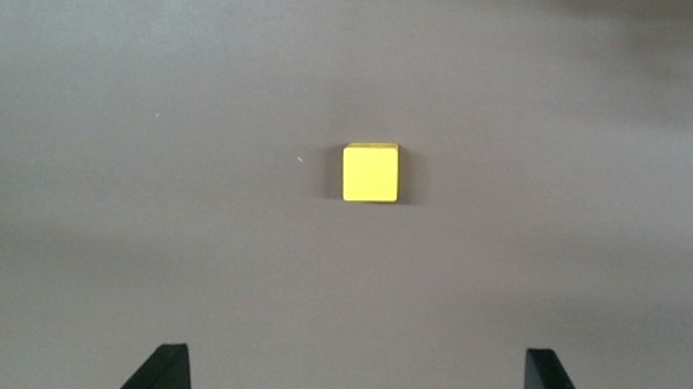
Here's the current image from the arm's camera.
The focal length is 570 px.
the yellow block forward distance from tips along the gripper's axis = 36.1 cm
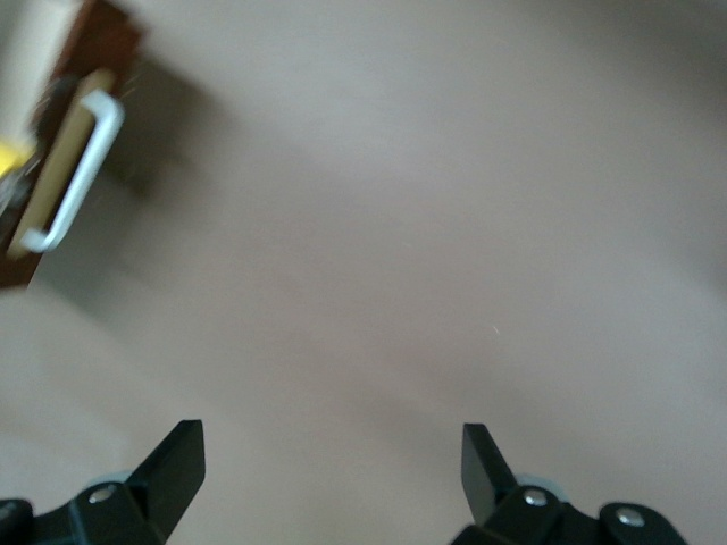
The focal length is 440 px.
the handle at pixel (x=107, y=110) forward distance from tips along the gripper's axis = 30.0 cm
